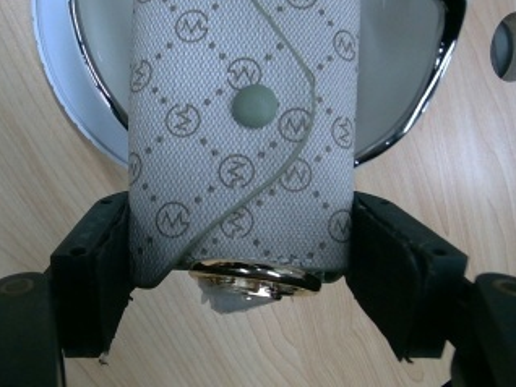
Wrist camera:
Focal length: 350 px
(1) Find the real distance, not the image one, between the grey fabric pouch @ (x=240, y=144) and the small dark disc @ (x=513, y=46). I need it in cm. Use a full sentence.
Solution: The vector from the grey fabric pouch @ (x=240, y=144) to the small dark disc @ (x=513, y=46) has a length of 31.2 centimetres.
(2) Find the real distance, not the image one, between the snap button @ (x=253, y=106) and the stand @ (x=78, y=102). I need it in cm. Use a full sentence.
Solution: The vector from the snap button @ (x=253, y=106) to the stand @ (x=78, y=102) has a length of 11.7 centimetres.
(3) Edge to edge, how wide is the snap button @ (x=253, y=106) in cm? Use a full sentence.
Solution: The real width of the snap button @ (x=253, y=106) is roughly 1.0 centimetres.
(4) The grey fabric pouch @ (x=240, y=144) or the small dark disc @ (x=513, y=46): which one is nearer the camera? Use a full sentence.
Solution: Out of the grey fabric pouch @ (x=240, y=144) and the small dark disc @ (x=513, y=46), closest to the camera is the grey fabric pouch.
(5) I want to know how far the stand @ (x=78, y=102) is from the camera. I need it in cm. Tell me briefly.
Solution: The stand @ (x=78, y=102) is at a depth of 16.9 centimetres.
